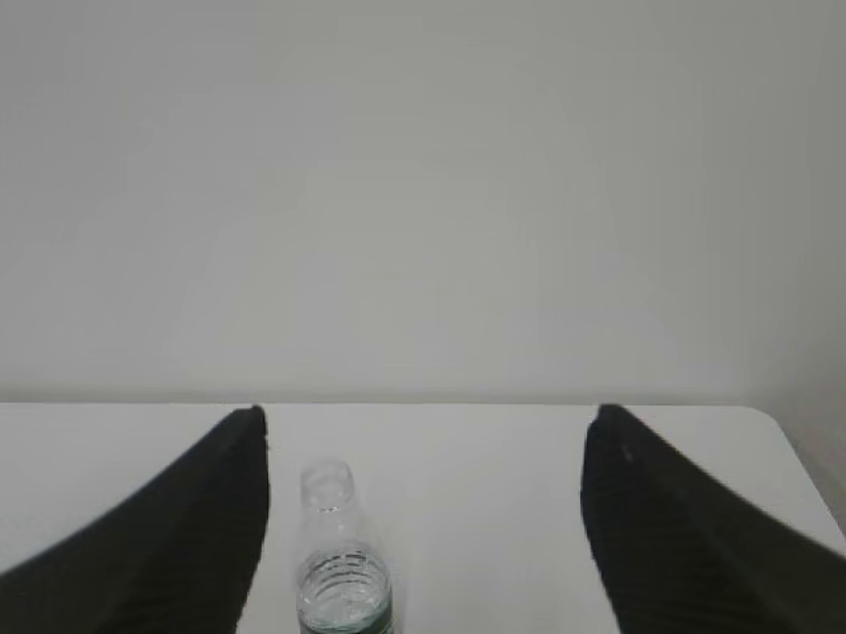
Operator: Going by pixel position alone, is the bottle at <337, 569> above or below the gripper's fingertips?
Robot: below
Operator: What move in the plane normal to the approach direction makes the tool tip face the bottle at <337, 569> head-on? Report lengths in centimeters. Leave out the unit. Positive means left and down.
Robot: [4.5, 23.4]
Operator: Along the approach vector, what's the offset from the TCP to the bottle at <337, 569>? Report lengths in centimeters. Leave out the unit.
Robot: 18.4
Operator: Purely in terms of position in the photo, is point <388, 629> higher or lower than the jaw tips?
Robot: lower
